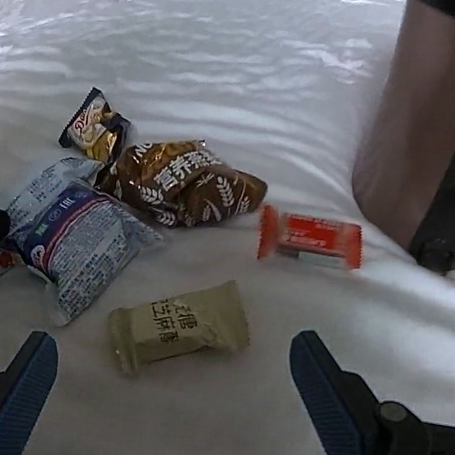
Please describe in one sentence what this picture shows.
Several wrapped snacks lie on a white cloth surface, with the dark jaws of a gripper visible at the lower edge of the picture.
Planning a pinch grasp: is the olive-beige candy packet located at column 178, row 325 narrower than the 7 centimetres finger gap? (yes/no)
yes
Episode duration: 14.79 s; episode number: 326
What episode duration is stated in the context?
The stated episode duration is 14.79 s.
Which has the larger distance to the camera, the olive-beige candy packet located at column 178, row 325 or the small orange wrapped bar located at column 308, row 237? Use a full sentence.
Between the olive-beige candy packet located at column 178, row 325 and the small orange wrapped bar located at column 308, row 237, the object deeper in the scene is the small orange wrapped bar.
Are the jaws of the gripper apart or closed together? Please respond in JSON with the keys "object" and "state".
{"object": "gripper jaws", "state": "apart"}
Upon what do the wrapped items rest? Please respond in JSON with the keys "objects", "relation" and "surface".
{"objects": "wrapped items", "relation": "on", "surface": "white cloth"}
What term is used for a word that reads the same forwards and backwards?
Such a word is called a palindrome.
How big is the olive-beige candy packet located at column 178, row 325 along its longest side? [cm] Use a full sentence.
The longest measurement of the olive-beige candy packet located at column 178, row 325 is around 6.5 centimetres.
